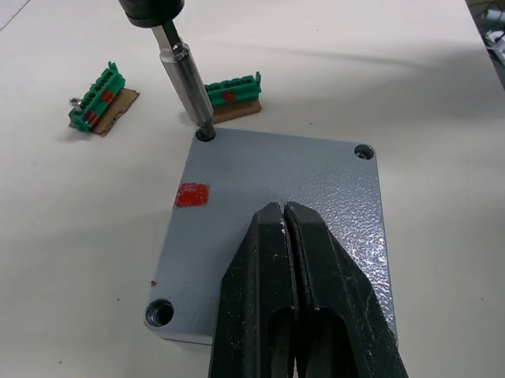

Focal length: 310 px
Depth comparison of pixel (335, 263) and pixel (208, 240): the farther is pixel (208, 240).
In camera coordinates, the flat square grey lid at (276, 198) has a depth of 10.5 cm.
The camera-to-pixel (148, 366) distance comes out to 12.3 cm.
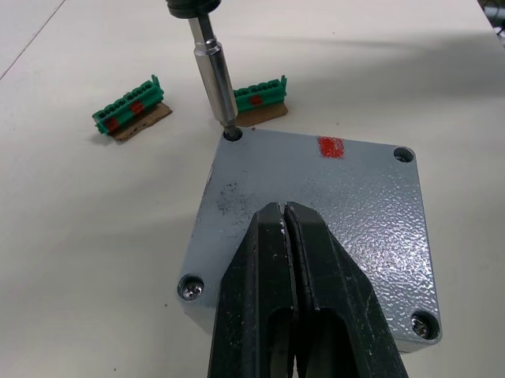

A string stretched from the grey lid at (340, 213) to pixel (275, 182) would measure 2.5 cm.
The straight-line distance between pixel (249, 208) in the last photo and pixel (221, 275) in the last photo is 2.5 cm.
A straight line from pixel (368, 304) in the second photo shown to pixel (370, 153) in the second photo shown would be 6.9 cm long.
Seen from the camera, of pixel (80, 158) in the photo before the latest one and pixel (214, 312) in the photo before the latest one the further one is pixel (80, 158) in the photo before the latest one.
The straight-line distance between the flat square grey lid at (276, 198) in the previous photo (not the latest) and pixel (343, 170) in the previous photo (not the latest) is 2.8 cm.
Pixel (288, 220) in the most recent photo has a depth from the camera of 9.3 cm.
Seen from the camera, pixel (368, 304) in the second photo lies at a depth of 6.1 cm.
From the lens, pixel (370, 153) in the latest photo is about 11.6 cm away.
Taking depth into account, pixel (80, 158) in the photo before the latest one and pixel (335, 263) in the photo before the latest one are 17.5 cm apart.
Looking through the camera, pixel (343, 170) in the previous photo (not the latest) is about 11.2 cm away.
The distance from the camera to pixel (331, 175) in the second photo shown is 11.1 cm.
